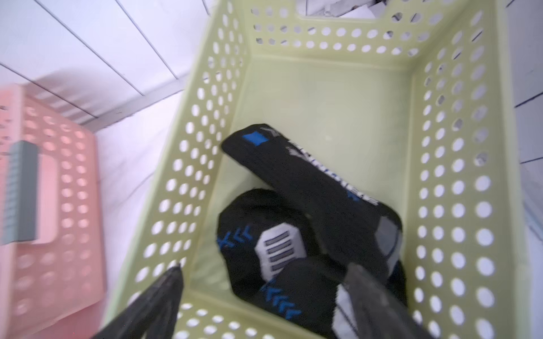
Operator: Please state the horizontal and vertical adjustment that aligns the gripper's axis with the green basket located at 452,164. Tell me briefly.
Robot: The gripper should go 13.4 cm right and 3.0 cm up.
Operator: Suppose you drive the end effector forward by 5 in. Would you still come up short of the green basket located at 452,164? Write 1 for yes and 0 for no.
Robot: 0
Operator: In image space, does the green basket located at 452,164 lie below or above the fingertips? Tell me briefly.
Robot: In the photo, the green basket located at 452,164 is above the fingertips.
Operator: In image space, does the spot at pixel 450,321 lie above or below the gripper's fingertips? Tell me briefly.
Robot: In the image, the spot at pixel 450,321 is below the gripper's fingertips.
